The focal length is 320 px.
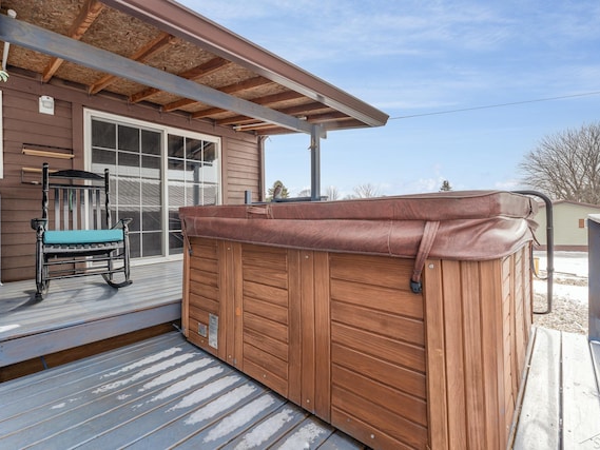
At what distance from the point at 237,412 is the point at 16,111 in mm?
3652

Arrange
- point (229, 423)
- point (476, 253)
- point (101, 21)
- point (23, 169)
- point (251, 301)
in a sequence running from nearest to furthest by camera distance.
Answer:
1. point (476, 253)
2. point (229, 423)
3. point (251, 301)
4. point (101, 21)
5. point (23, 169)

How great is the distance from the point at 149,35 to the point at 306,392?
108 inches

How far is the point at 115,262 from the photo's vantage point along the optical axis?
3.99 meters

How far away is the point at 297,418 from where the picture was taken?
1467 millimetres

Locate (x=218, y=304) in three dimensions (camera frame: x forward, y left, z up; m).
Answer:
(2.05, 0.52, -0.51)

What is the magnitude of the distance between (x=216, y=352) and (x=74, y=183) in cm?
289

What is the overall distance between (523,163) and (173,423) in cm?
2080

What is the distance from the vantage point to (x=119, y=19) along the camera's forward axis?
2270mm

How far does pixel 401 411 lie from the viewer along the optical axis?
3.79ft

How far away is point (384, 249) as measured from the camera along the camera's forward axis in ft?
3.70

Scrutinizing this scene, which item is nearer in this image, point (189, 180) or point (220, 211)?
point (220, 211)

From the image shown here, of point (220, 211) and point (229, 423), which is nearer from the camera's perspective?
point (229, 423)

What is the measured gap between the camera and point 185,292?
2.40 m

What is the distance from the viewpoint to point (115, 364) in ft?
6.51

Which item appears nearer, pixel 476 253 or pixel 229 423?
pixel 476 253

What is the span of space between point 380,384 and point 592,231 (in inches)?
84.5

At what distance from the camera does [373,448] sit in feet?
4.12

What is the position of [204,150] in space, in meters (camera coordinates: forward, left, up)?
(4.98, 1.51, 1.18)

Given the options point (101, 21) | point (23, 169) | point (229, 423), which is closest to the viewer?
point (229, 423)

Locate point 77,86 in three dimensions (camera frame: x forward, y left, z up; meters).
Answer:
(3.54, 2.47, 1.54)

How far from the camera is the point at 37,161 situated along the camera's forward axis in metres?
3.30

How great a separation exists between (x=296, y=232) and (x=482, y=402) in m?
0.91
